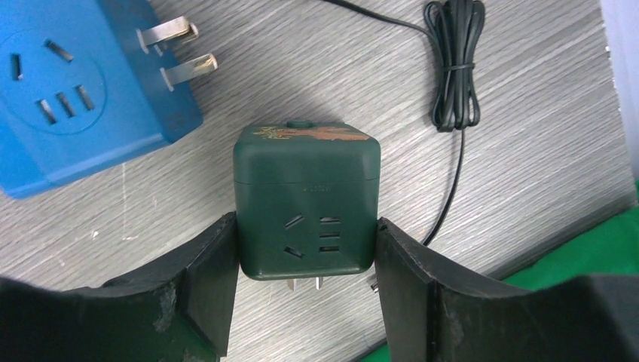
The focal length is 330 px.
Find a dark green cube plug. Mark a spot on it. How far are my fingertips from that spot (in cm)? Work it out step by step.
Where the fingertips would meet: pixel (308, 224), depth ≈ 14.9 cm
Dark green cube plug: pixel (304, 164), depth ≈ 11.8 cm
Ahead = object depth - fingertip depth = 11.8 - 14.9 = -3.1 cm
Right of the fingertips ≈ -0.1 cm
Down from the fingertips ≈ -2.6 cm
Total distance = √(ahead² + right² + down²) = √((-3.1)² + (-0.1)² + (-2.6)²) = 4.0 cm
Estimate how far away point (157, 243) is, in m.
0.183
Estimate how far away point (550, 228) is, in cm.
21.2
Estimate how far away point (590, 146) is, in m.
0.197
